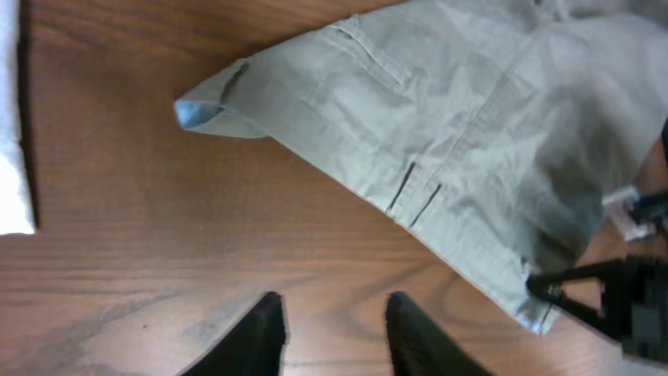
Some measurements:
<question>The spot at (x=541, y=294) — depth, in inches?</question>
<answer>I'd estimate 12.8 in.</answer>
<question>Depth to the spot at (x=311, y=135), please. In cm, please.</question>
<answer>Looks like 29.6 cm.</answer>
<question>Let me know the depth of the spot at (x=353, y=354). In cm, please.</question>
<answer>It's roughly 29.6 cm from the lens.</answer>
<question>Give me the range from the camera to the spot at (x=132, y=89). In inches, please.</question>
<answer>I'd say 10.0 in.</answer>
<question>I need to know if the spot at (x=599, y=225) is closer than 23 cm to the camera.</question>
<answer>no</answer>
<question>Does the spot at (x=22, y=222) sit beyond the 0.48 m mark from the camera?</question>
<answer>no</answer>
